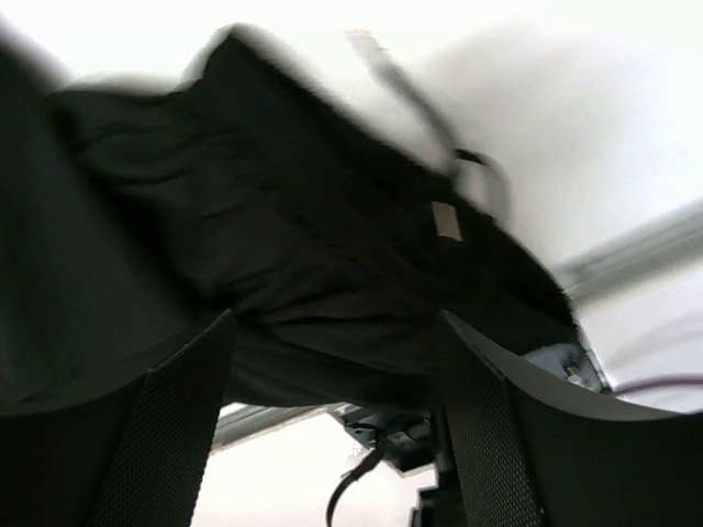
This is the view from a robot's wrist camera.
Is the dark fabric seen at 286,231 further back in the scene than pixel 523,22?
Yes.
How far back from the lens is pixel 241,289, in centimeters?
About 26.7 cm.
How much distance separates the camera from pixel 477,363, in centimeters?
It's about 9.7 cm away.
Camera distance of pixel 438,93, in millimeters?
I'd say 205 mm.
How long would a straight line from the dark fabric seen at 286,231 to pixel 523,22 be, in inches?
Approximately 6.1 in.
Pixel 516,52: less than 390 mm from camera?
Yes.
